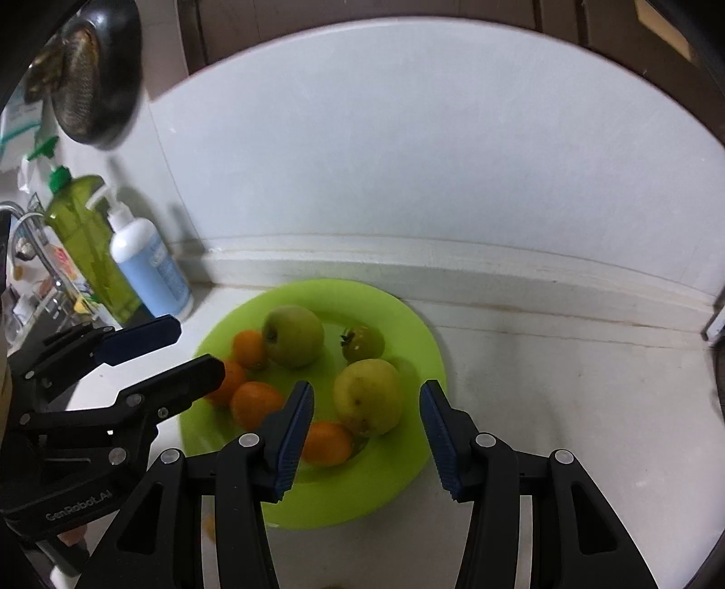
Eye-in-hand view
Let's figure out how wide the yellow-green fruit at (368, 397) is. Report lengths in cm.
4.2 cm.
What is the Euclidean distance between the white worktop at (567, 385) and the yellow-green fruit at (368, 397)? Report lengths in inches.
6.9 in.
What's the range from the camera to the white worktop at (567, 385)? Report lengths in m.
0.189 m.
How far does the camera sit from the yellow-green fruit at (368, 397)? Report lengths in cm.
15.5 cm.
